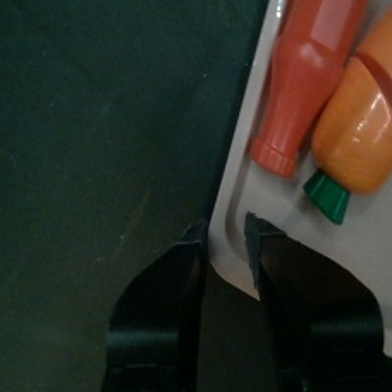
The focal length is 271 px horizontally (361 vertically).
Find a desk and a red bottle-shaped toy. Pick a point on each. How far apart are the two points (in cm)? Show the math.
Desk: at (95, 136), depth: about 13.9 cm
Red bottle-shaped toy: at (310, 68), depth: about 10.9 cm
Difference in the image plane: about 10.2 cm
Depth difference = 13.9 - 10.9 = 3.0 cm
Total distance = sqrt(difference in the image plane^2 + depth difference^2) = sqrt(10.2^2 + 3.0^2) = 10.6 cm
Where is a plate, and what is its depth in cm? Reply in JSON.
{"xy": [387, 257], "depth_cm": 14.4}
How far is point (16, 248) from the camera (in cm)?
15.3
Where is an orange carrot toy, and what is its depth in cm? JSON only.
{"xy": [378, 102], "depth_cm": 10.6}
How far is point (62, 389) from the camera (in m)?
0.170
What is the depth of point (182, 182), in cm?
14.2
